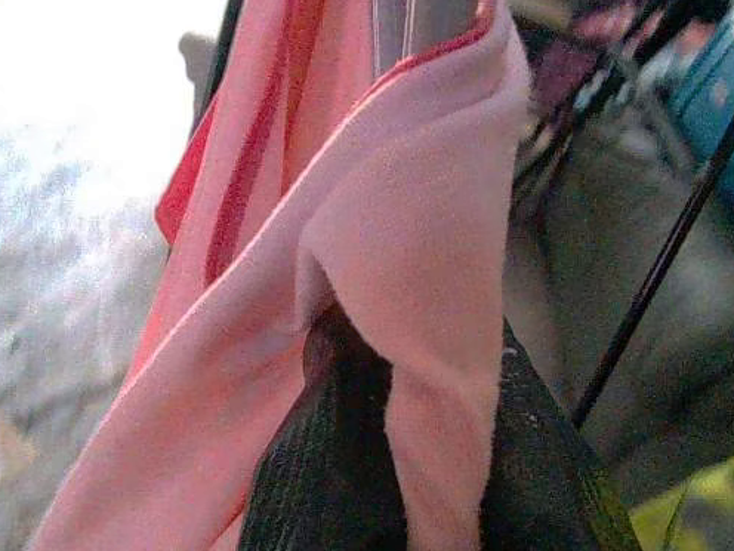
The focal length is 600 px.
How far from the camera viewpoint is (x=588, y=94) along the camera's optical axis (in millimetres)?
992

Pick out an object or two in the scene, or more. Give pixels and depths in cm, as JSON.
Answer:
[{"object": "pink cloth", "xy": [388, 230], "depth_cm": 6.1}]

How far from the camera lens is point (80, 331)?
0.846 meters

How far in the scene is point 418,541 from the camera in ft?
0.188

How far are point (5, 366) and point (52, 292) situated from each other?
0.444ft

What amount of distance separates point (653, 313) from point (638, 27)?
0.505m

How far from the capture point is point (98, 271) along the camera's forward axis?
0.925m

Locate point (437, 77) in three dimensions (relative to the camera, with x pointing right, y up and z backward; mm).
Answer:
(7, 21, -63)

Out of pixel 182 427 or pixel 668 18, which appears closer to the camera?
pixel 182 427

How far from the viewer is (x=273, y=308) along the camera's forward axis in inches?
3.17

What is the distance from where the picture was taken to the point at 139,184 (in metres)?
1.086

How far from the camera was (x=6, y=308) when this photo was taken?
83.5cm

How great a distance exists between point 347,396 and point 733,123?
83.9cm

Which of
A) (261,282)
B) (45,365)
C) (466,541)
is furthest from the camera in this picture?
(45,365)

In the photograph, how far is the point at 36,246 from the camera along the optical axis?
3.025ft

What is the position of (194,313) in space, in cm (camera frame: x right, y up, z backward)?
(-2.4, -0.5, -8.3)

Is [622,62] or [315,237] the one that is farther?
[622,62]
